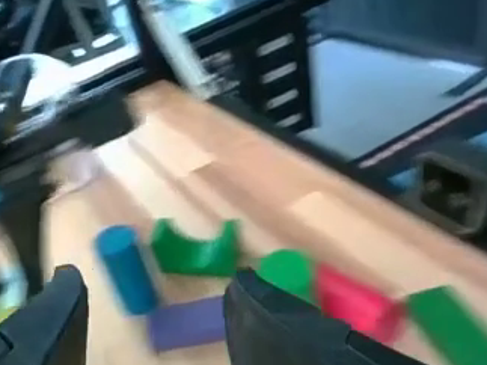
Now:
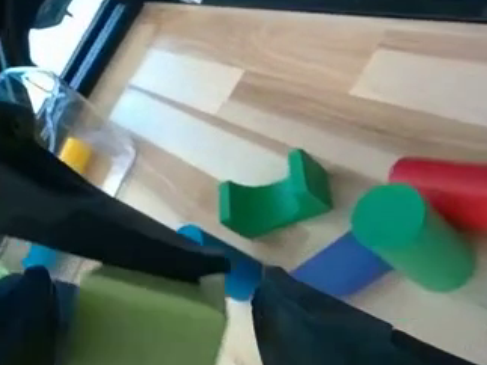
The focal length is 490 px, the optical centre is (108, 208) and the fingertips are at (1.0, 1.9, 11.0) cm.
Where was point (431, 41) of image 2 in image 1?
[356, 200]
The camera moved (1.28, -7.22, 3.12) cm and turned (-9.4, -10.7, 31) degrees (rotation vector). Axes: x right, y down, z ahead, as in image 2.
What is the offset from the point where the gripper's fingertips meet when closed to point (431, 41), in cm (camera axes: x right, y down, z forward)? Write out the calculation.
Match in image 1: (356, 200)
Lens distortion: small
Without the rotation = (356, 200) rotated by (9.4, 10.7, -31) degrees = (422, -59)
Shift in y = -59 - 41 = -100 px
Pixels from centre = -59 - 208 = -267 px
Depth = (focal length · move down - pixels from centre · move ahead) / shift = (490 · (-7.22) - (-267) · 3.12) / (-100) = (-3537.8 - (-833.04)) / (-100) = -2704.76 / (-100) = 27.0 cm
Right of the camera ≈ 18.0 cm
Down from the camera ≈ -9.4 cm
Offset = (right, down, depth) - fingertips = (18.0, -9.4, 27.0) - (1.0, 1.9, 11.0) = (17.0, -11.3, 16.0) cm
Would closing now pinch that exact spot? no
